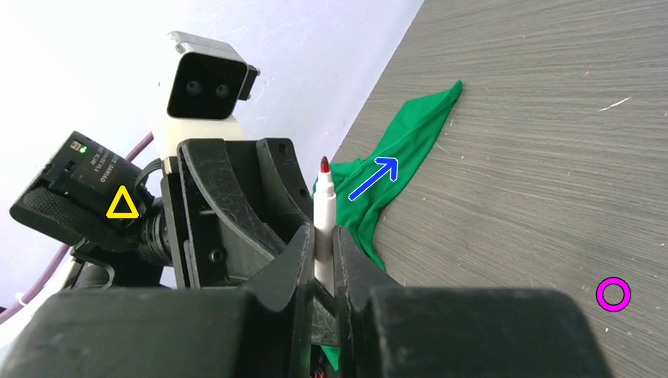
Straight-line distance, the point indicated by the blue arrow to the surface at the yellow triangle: 36.9 cm.
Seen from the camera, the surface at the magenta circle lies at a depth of 26.8 cm.
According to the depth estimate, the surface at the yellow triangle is 22.3 cm from the camera.
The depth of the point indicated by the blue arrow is 50.6 cm.
